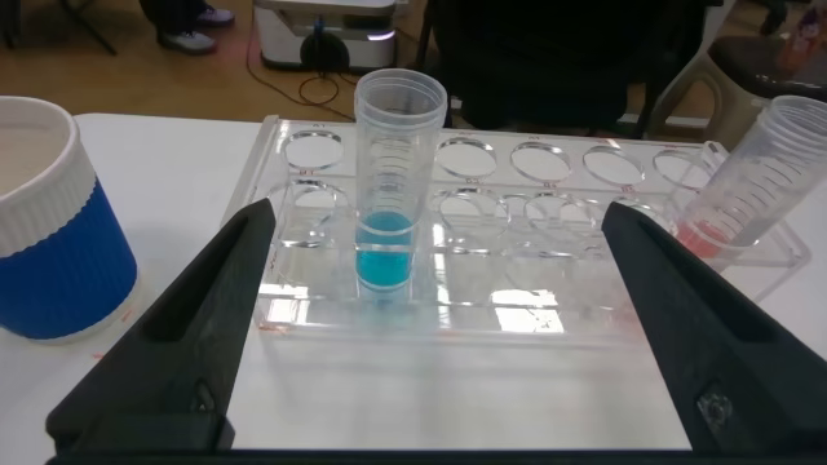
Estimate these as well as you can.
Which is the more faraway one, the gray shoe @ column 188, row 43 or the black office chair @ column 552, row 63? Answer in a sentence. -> Of the gray shoe @ column 188, row 43 and the black office chair @ column 552, row 63, the more distant from the viewpoint is the gray shoe.
